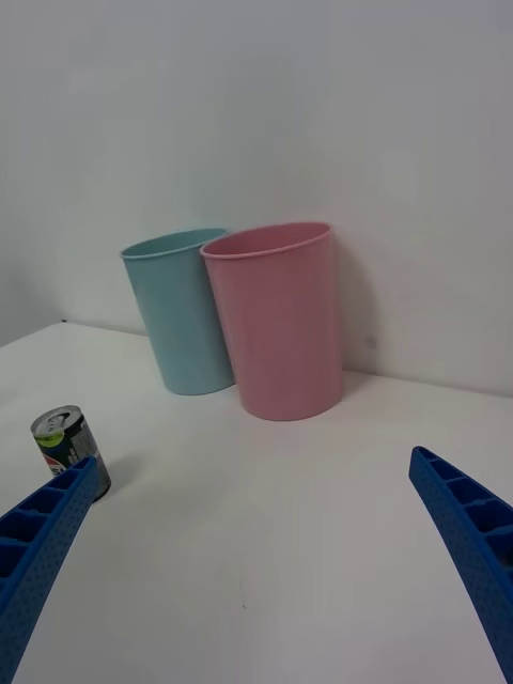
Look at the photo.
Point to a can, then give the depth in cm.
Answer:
<72, 451>, 43.3 cm
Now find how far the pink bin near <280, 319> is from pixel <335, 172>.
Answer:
Taking depth into account, pixel <335, 172> and the pink bin near <280, 319> are 20.0 cm apart.
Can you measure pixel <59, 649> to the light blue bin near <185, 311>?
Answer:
Pixel <59, 649> and the light blue bin near <185, 311> are 38.9 cm apart.
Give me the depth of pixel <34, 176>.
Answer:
The picture puts pixel <34, 176> at a depth of 92.9 cm.
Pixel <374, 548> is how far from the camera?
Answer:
From the viewpoint of this photo, pixel <374, 548> is 35.1 cm away.
